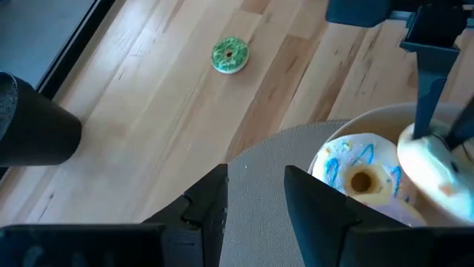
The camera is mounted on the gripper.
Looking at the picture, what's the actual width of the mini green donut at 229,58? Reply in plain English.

46mm wide.

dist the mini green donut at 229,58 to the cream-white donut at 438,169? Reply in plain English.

That's roughly 232mm.

